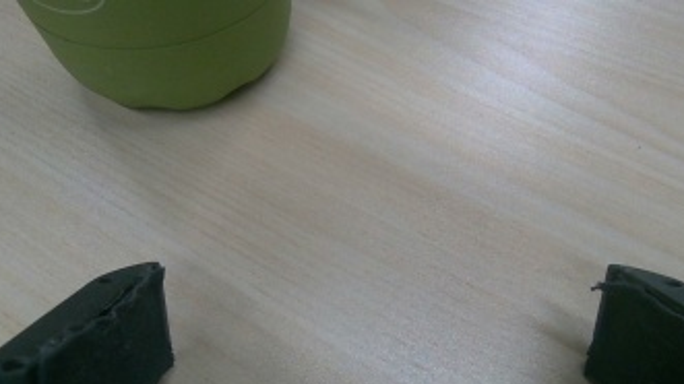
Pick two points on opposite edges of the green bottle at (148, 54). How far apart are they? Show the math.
Physical span ≈ 5.7 cm
Endpoints: (54, 54), (277, 54)
Apparent span = 277 − 54 = 223 px
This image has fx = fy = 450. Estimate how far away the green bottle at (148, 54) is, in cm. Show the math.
Depth = focal length × physical span ÷ apparent span = 450 × 5.7 ÷ 223 = 11.5 cm
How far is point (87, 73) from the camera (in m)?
0.115
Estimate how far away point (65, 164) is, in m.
0.122
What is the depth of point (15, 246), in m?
0.110
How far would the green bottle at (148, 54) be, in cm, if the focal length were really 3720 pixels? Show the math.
Depth = focal length × physical span ÷ apparent span = 3720 × 5.7 ÷ 223 = 95.1 cm
